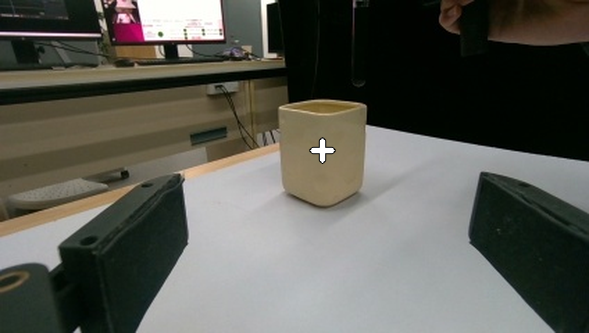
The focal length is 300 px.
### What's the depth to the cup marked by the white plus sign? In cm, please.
About 31.4 centimetres

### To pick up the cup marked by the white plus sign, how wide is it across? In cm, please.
About 9.8 centimetres

